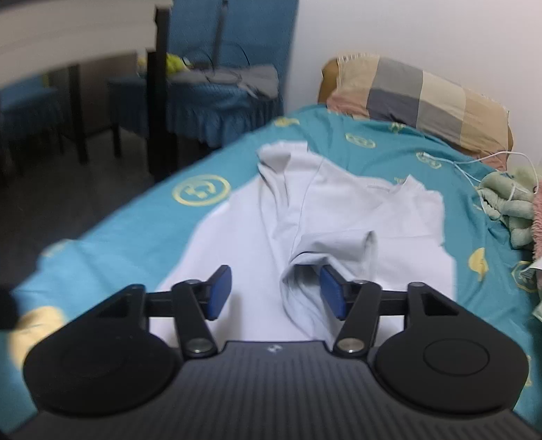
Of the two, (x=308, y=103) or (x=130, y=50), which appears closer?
(x=130, y=50)

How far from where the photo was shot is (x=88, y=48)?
14.62 inches

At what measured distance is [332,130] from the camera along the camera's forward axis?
58.5 cm

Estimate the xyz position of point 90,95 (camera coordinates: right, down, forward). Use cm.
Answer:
(-114.3, -76.6, 118.8)

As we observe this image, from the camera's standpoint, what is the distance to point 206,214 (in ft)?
0.97

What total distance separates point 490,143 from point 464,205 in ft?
1.67

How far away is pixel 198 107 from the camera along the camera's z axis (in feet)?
2.86

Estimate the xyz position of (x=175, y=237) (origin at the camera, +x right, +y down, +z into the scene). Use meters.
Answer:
(-0.100, 0.019, 0.257)

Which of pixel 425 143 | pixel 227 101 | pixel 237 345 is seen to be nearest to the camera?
pixel 237 345

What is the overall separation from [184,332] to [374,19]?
3.961 feet

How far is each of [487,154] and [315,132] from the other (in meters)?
0.63

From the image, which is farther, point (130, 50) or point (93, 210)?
point (93, 210)

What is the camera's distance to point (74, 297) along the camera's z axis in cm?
17.4

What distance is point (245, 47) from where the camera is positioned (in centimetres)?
102.2

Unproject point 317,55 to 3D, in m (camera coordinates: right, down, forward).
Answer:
(0.207, -0.736, 0.973)

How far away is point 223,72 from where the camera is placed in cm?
95.3

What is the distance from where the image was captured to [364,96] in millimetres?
722

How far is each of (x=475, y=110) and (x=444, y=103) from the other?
140 mm

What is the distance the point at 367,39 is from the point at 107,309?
3.896 ft

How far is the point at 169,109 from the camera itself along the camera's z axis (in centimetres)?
91.0

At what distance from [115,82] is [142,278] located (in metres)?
1.17

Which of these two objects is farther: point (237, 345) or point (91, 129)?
point (91, 129)

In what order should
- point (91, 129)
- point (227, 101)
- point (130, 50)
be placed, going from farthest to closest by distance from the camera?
point (91, 129), point (227, 101), point (130, 50)
